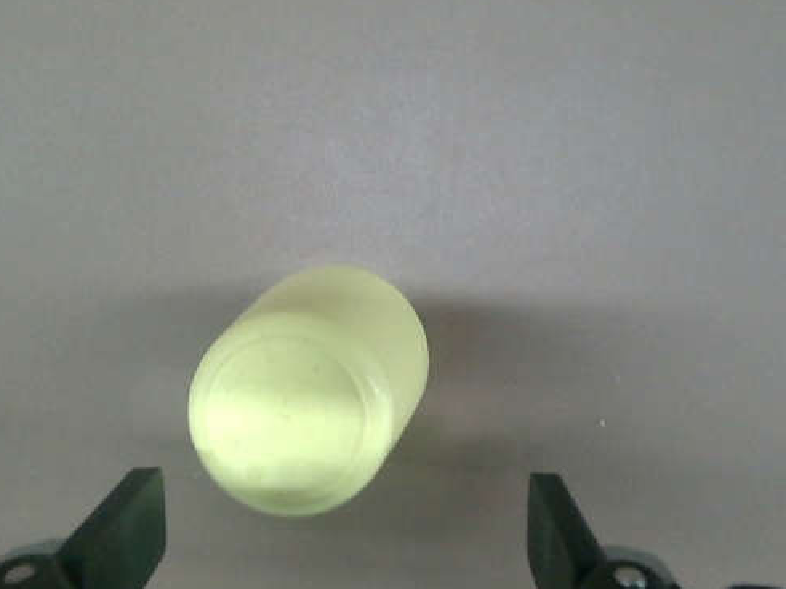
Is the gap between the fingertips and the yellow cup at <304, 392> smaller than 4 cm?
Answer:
Yep
